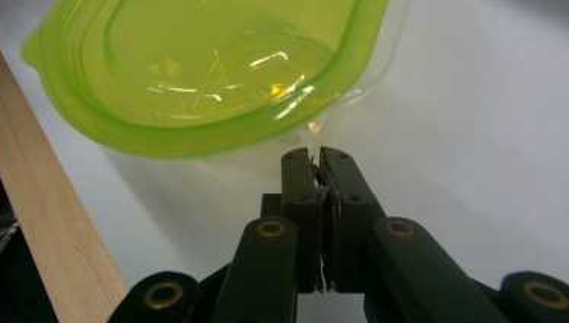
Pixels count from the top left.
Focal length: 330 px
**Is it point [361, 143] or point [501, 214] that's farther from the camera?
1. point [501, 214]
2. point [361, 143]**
2.

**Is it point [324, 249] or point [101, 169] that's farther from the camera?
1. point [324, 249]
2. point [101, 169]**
2.

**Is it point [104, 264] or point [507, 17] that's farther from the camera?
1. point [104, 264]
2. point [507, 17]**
1.

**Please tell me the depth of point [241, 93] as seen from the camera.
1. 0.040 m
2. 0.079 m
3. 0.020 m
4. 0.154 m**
4.

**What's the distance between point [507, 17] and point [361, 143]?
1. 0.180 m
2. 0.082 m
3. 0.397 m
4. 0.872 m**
2.

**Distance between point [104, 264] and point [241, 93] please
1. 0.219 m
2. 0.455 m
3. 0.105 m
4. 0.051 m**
3.

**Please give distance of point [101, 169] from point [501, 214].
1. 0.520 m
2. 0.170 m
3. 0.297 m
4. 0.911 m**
2.

